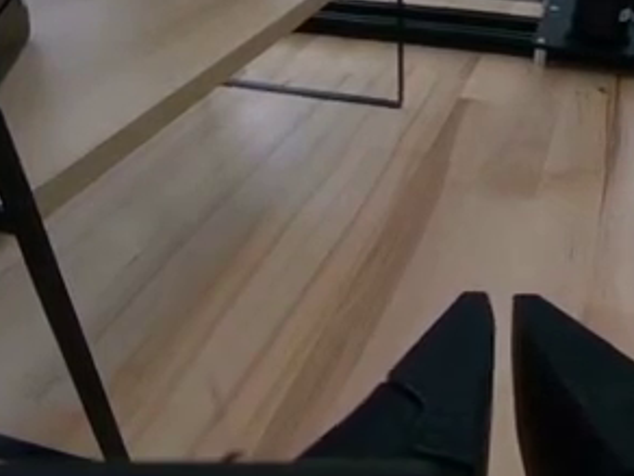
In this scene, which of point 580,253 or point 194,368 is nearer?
point 194,368

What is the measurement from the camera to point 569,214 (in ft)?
1.580

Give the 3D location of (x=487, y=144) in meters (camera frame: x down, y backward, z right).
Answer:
(-0.078, -0.571, 0.142)

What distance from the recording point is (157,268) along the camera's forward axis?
47.0cm

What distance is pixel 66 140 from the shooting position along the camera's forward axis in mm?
289

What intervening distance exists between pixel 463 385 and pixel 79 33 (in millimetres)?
366

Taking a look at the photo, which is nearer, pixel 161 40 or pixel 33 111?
pixel 33 111

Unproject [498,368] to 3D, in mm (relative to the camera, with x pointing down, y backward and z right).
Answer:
(70, -371, 98)

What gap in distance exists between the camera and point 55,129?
0.296 m

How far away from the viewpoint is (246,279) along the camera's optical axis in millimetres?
453

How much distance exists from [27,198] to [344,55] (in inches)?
21.24

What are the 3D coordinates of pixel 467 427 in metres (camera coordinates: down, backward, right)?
(0.017, -0.064, 0.014)

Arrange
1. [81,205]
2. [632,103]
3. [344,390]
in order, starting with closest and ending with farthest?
[344,390], [81,205], [632,103]

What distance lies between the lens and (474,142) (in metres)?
0.576

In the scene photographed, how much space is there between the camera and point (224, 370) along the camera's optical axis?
15.42 inches

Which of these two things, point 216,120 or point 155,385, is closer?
point 155,385

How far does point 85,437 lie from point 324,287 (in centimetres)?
15.1

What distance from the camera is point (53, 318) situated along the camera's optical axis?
27.8 cm

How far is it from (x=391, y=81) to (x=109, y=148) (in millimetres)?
439

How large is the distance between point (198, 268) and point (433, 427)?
0.410 metres

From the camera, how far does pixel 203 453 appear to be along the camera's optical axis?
349 millimetres

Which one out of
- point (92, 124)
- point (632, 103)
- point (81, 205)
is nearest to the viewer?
point (92, 124)

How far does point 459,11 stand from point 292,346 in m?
0.536
